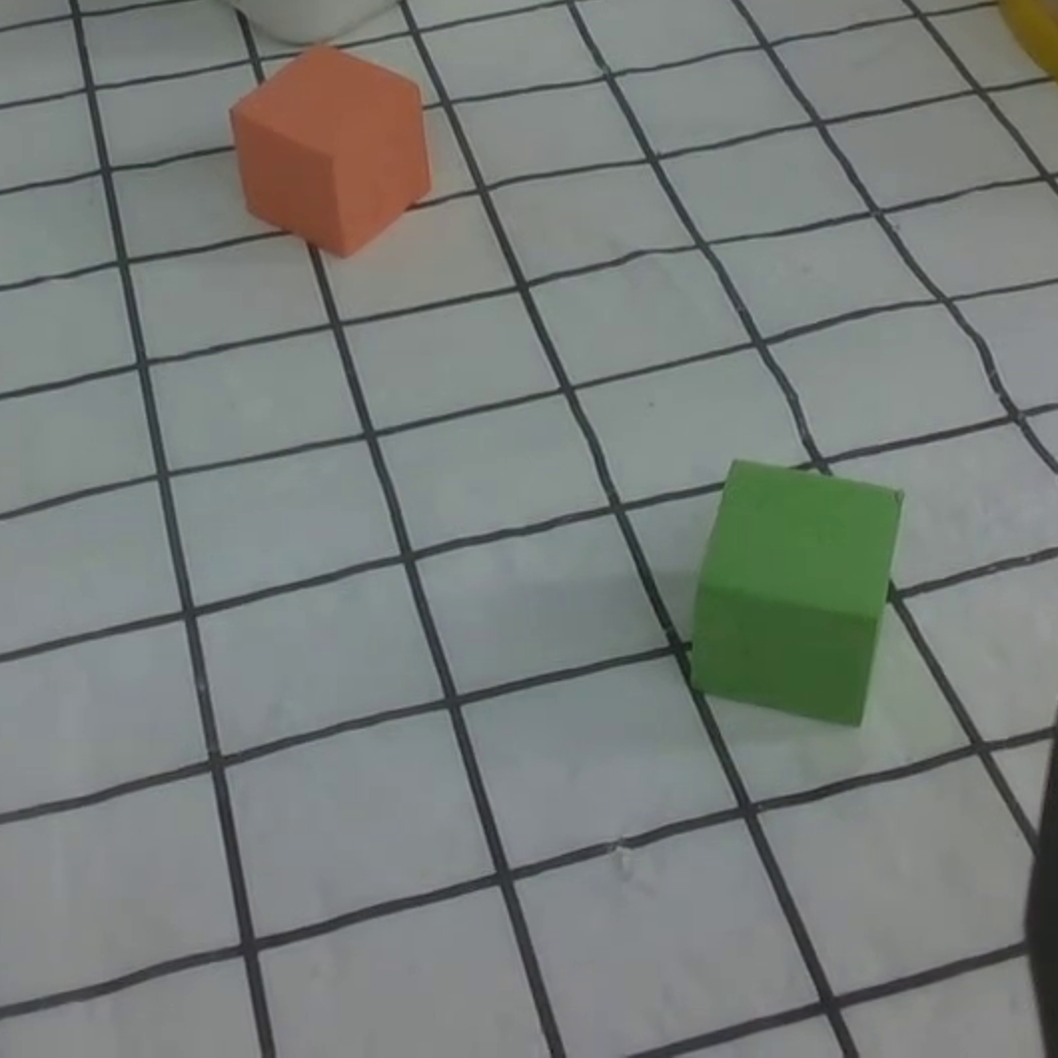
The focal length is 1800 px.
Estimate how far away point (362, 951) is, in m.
0.326
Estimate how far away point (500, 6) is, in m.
0.547
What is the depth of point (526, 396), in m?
0.427
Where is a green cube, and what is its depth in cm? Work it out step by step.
Position in the image: (807, 526)
Edge pixels: (768, 706), (817, 474)
Apparent size = √((817 − 768)² + (706 − 474)²) = 237 px
True size ≈ 4.7 cm
Depth = focal length × true size / apparent size = 1800 × 4.7 / 237 = 35.7 cm
